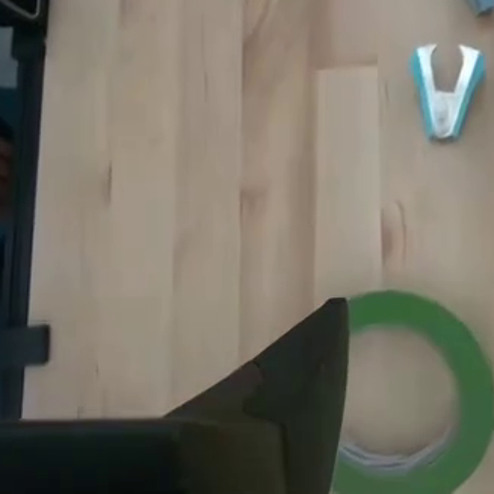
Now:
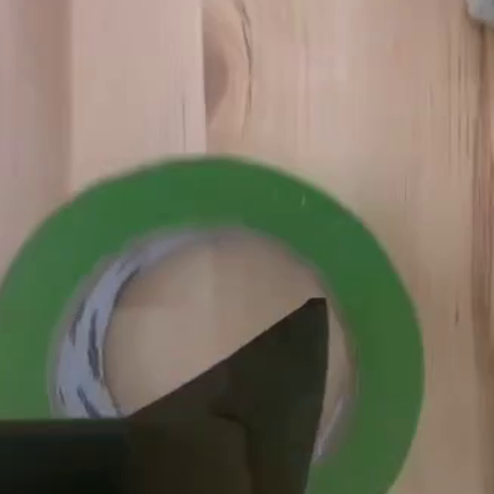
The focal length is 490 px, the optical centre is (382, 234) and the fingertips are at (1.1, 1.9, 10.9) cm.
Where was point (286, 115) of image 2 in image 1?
[424, 262]
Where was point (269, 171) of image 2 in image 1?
[417, 298]
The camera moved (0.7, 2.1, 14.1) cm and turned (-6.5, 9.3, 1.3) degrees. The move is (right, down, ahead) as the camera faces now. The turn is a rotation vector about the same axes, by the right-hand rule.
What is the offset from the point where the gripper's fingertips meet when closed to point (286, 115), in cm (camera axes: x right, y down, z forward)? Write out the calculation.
Match in image 1: (424, 262)
Lens distortion: small
With the camera's turn undone = (424, 262) rotated by (6.5, -9.3, -1.3) degrees = (344, 206)
Shift in y = 206 - 115 = 91 px
Pixels from centre = 206 - 234 = -28 px
Depth = (focal length · move down - pixels from centre · move ahead) / shift = (490 · 2.1 - (-28) · 14.1) / 91 = (1029 - (-394.8)) / 91 = 1423.8 / 91 = 15.6 cm
Right of the camera = (x - centre x) · depth / focal length = (286 - 382) · 15.6 / 490 = -3.1 cm
Down from the camera = (y - centre y) · depth / focal length = (115 - 234) · 15.6 / 490 = -3.8 cm
From the fingertips = (right, down, depth) - fingertips = (-3.1, -3.8, 15.6) - (1.1, 1.9, 10.9) = (-4.2, -5.7, 4.7) cm
Would closing now pinch that exact spot? no
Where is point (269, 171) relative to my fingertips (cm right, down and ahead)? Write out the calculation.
Match in image 1: (417, 298)
Lens distortion: small
With the camera's turn undone = (417, 298) rotated by (6.5, -9.3, -1.3) degrees = (338, 242)
Shift in y = 242 - 171 = 71 px
Pixels from centre = 242 - 234 = 8 px
Depth = (focal length · move down - pixels from centre · move ahead) / shift = (490 · 2.1 - 8 · 14.1) / 71 = (1029 - 112.8) / 71 = 916.2 / 71 = 12.9 cm
Right of the camera = (x - centre x) · depth / focal length = (269 - 382) · 12.9 / 490 = -3.0 cm
Down from the camera = (y - centre y) · depth / focal length = (171 - 234) · 12.9 / 490 = -1.7 cm
From the fingertips = (right, down, depth) - fingertips = (-3.0, -1.7, 12.9) - (1.1, 1.9, 10.9) = (-4.1, -3.6, 2.0) cm
Would closing now pinch that exact spot? no
